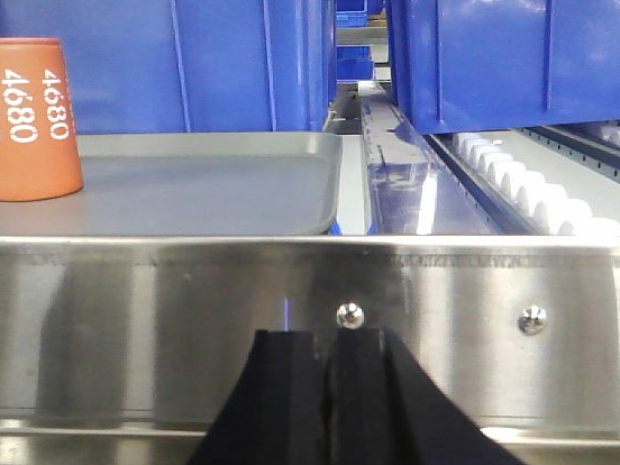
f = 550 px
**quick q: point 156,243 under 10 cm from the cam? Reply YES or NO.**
NO.

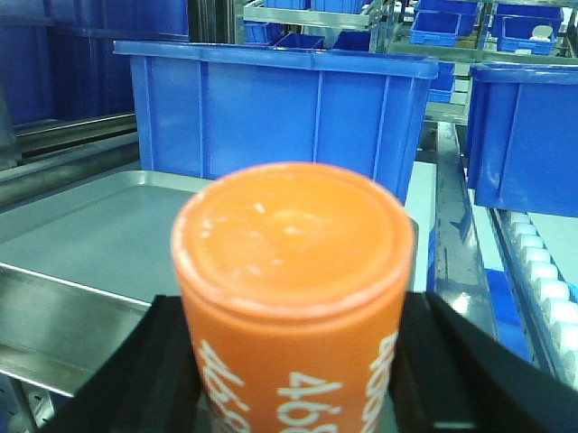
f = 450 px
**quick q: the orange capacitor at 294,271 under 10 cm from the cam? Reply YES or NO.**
YES.

